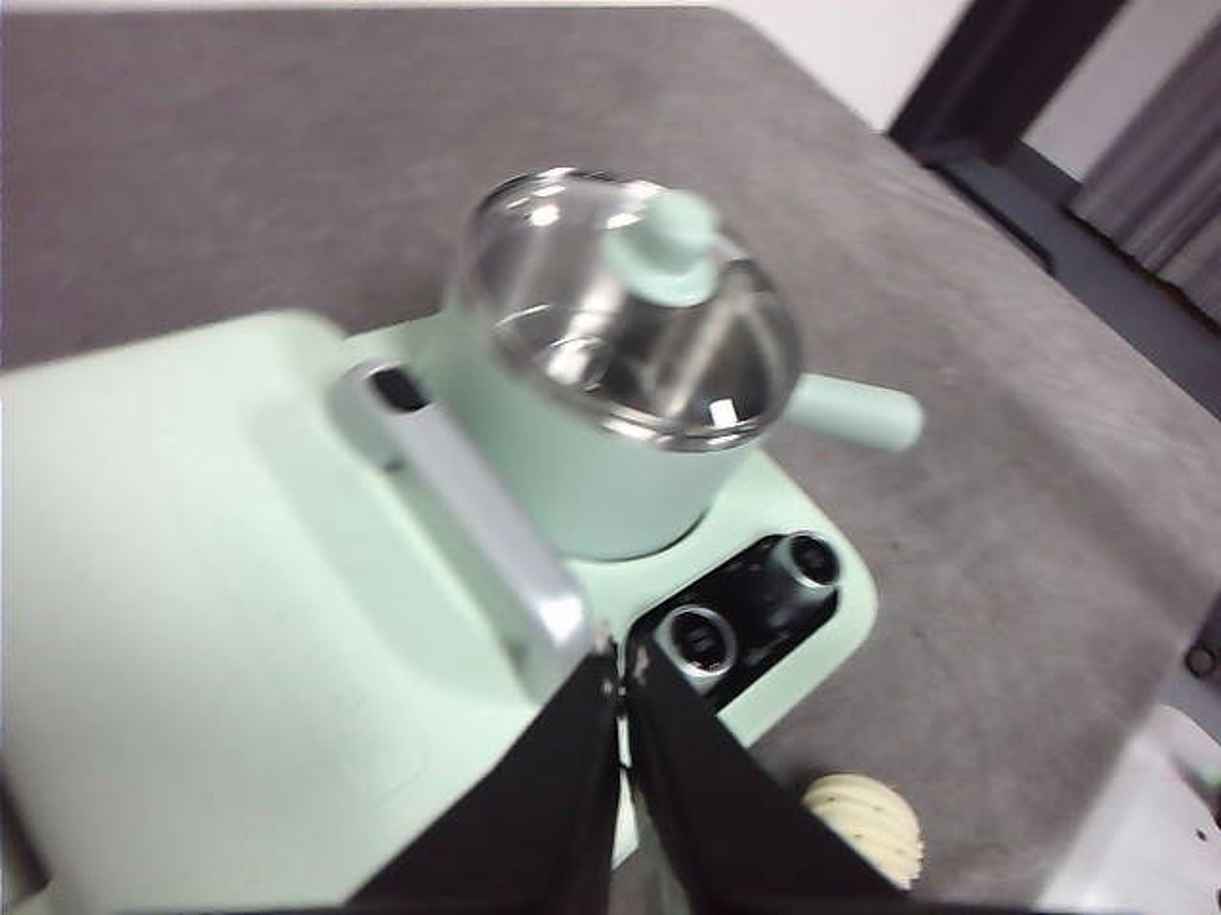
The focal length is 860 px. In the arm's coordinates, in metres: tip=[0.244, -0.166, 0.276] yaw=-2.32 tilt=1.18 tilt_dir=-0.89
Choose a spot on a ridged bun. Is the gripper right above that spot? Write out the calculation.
Ridged bun: at (869, 826)
Going straight down, the gripper lands: below the image
Gap right in the image ≈ 0.185 m
Gap up in the image ≈ 0.094 m
Image right, in the arm's axes = (cos(yaw), sin(yaw)) = (cos(-2.32), sin(-2.32)) = (-0.681, -0.732)
Image up, in the arm's axes = (-sin(yaw), cos(yaw)) = (0.732, -0.681)
Move = gap right · image right + gap up · image up = 0.185 · (-0.681, -0.732) + 0.094 · (0.732, -0.681) = (-0.057, -0.199) m
New position = tip + move = (0.244, -0.166) + (-0.057, -0.199) = (0.187, -0.365) m
Length of the move = √((-0.057)² + (-0.199)²) = 0.207 m
Lined up (within 0.02 m)? 0.207 ≥ 0.02, so no
